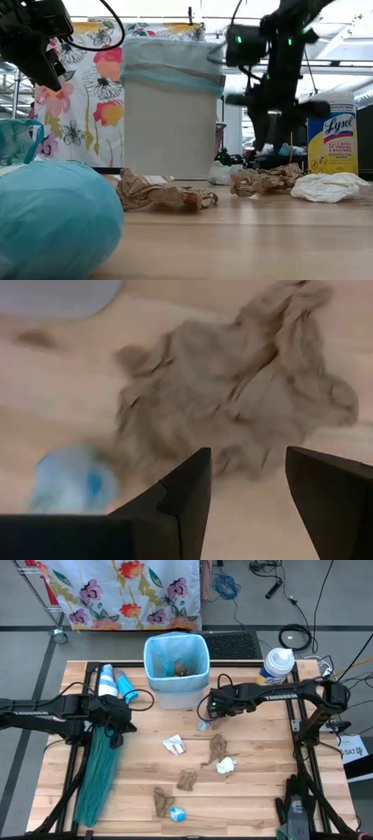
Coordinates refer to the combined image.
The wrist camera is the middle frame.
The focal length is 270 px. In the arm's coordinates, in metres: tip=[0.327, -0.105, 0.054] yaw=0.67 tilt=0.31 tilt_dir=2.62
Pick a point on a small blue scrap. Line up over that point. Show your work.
Small blue scrap: pixel (74, 478)
Spot straight below the gripper: (252, 433)
Gap right in the image ≈ -0.098 m
Gap up in the image ≈ -0.023 m
Image right, in the arm's axes = (cos(yaw), sin(yaw)) = (cos(0.67), sin(0.67)) = (0.784, 0.621)
Image up, in the arm's axes = (-sin(yaw), cos(yaw)) = (-0.621, 0.784)
Move = gap right × image right + gap up × image up = -0.098 × (0.784, 0.621) + (-0.023) × (-0.621, 0.784) = (-0.063, -0.079) m
Goal = tip + move = (0.327, -0.105) + (-0.063, -0.079) = (0.264, -0.184) m
Distance to move = √((-0.063)² + (-0.079)²) = 0.101 m
Lined up already (within 0.02 m)? 0.101 ≥ 0.02, so no
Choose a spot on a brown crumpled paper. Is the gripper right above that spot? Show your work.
Brown crumpled paper: pixel (238, 383)
Spot straight below the gripper: (252, 433)
Gap right in the image ≈ -0.009 m
Gap up in the image ≈ 0.030 m
Image right, in the arm's axes = (cos(yaw), sin(yaw)) = (cos(0.67), sin(0.67)) = (0.784, 0.621)
Image up, in the arm's axes = (-sin(yaw), cos(yaw)) = (-0.621, 0.784)
Move = gap right × image right + gap up × image up = -0.009 × (0.784, 0.621) + 0.030 × (-0.621, 0.784) = (-0.026, 0.018) m
Goal = tip + move = (0.327, -0.105) + (-0.026, 0.018) = (0.301, -0.087) m
Distance to move = √((-0.026)² + 0.018²) = 0.032 m
Lined up (within 0.02 m)? 0.032 ≥ 0.02, so no
